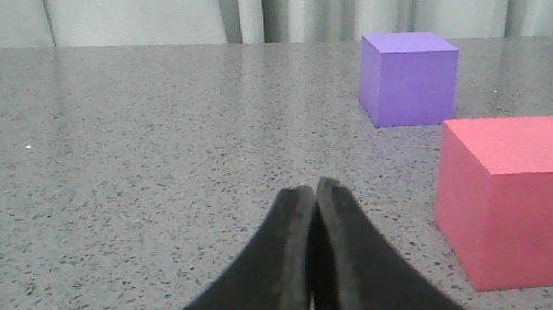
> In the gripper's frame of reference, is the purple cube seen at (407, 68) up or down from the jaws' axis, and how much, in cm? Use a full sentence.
The up/down offset of the purple cube seen at (407, 68) from the tool axis, in the gripper's own frame, is 4.7 centimetres down.
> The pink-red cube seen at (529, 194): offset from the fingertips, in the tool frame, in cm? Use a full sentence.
Measured from the fingertips in the gripper's own frame, the pink-red cube seen at (529, 194) lies 9.4 centimetres to the right, 4.7 centimetres down and 10.4 centimetres forward.
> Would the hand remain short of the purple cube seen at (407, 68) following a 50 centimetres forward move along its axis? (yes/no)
no
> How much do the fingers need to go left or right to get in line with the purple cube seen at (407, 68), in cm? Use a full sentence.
The sideways correction needed to align the end effector with the purple cube seen at (407, 68) is 7.5 centimetres to the right.
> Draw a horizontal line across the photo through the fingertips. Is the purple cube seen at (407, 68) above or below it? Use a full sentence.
In the photo, the purple cube seen at (407, 68) is above the fingertips.
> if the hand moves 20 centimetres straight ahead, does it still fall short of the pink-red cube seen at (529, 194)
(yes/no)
no
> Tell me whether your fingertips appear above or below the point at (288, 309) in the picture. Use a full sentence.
In the picture, the fingertips are above the point at (288, 309).
